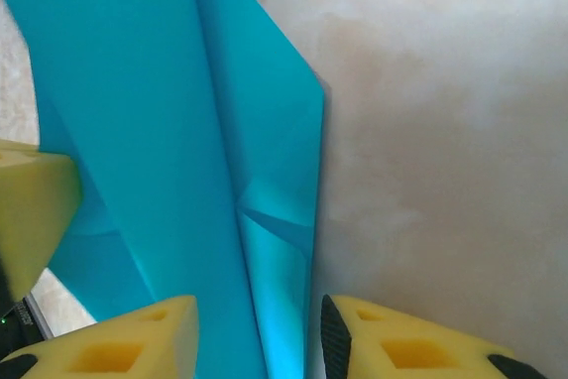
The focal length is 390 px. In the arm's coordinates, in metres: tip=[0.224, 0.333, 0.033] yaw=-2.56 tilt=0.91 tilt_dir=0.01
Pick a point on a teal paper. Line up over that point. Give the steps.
Teal paper: pixel (182, 103)
Going straight down, the gripper lands at: (317, 294)
Error right in the picture ≈ -0.039 m
Error up in the picture ≈ 0.055 m
Picture right, in the arm's axes = (cos(yaw), sin(yaw)) = (cos(-2.56), sin(-2.56)) = (-0.836, -0.549)
Picture up, in the arm's axes = (-sin(yaw), cos(yaw)) = (0.549, -0.836)
Move = error right × picture right + error up × picture up = -0.039 × (-0.836, -0.549) + 0.055 × (0.549, -0.836) = (0.063, -0.025) m
New position = tip + move = (0.224, 0.333) + (0.063, -0.025) = (0.287, 0.308) m
Distance to move = √(0.063² + (-0.025)²) = 0.068 m
Lined up before moving (within 0.02 m)? 0.068 ≥ 0.02, so no
